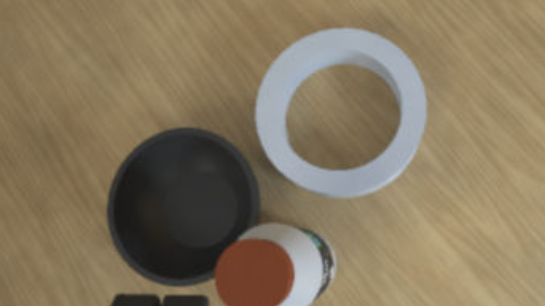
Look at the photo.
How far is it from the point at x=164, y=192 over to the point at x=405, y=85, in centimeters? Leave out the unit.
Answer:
17.1
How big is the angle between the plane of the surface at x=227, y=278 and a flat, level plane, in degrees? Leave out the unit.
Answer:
0
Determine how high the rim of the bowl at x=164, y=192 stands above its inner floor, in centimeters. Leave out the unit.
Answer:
3.1
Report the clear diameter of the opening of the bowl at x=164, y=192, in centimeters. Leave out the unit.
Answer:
8.7
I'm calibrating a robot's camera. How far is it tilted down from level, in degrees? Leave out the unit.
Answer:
73
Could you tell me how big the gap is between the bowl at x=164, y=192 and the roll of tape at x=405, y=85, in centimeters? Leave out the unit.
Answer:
1.2
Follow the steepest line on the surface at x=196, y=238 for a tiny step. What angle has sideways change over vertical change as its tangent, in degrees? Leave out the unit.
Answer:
90
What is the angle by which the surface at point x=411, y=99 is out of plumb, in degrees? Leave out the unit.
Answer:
90
